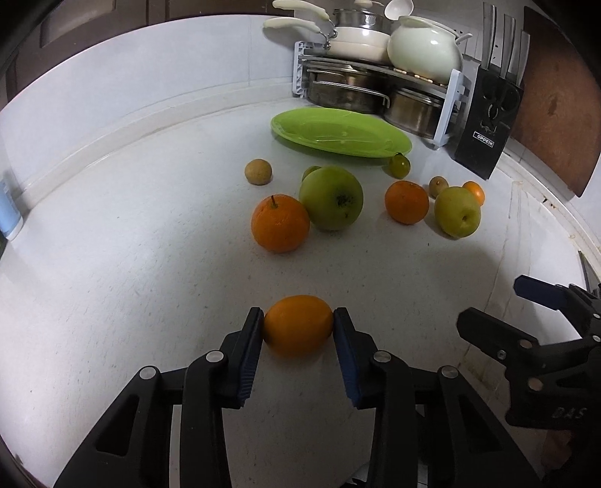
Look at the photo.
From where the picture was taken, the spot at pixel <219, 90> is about 40.5 cm away.
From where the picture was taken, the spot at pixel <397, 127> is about 41.4 cm away.
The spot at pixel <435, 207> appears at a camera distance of 19.1 cm.
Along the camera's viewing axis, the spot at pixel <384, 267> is 16.7 cm out.
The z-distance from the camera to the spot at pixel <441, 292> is 15.3 cm.
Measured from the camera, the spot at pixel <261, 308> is 14.2 cm away.
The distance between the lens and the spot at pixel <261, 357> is 12.1 cm.
